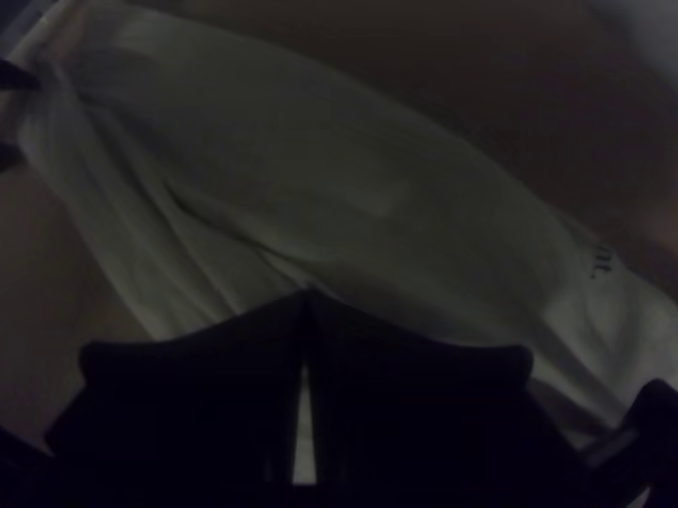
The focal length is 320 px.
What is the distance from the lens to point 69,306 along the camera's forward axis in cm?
15.8

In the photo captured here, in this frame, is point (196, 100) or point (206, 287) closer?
point (206, 287)

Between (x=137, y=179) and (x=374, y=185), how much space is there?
0.138 m

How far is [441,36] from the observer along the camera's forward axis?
0.169 m

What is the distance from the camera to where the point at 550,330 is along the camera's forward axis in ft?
0.434

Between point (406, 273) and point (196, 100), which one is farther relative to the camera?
point (196, 100)

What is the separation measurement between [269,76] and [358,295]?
139mm

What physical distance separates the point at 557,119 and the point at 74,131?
31.3 cm

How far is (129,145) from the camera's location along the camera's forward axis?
168 millimetres

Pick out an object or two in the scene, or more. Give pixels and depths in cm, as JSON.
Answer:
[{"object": "shirt", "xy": [346, 178], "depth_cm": 15.6}]

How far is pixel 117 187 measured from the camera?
163mm

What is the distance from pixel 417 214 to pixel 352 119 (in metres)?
0.062

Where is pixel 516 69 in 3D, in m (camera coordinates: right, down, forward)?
(0.118, -0.113, 0.160)

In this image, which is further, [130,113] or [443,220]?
[130,113]

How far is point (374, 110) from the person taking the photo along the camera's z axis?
0.162 meters

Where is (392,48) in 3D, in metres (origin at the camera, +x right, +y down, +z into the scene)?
(0.036, -0.126, 0.170)

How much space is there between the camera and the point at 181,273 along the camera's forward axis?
6.00 inches

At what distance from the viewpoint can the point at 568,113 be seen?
0.496 feet
